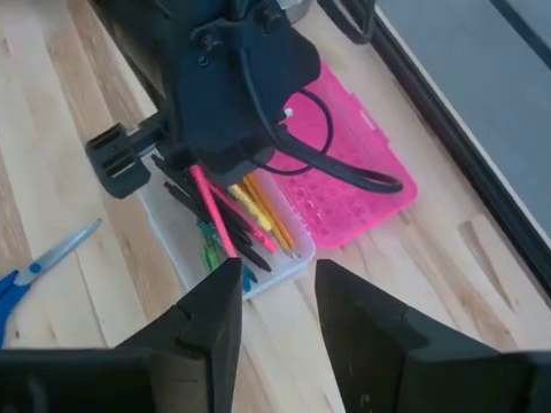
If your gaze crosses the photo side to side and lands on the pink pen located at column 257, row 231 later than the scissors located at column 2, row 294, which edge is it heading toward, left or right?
right
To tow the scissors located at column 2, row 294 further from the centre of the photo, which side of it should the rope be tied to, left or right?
left
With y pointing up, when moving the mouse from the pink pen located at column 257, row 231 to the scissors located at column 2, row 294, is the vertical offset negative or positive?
negative
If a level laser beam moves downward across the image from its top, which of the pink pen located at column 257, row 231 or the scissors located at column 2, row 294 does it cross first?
the pink pen
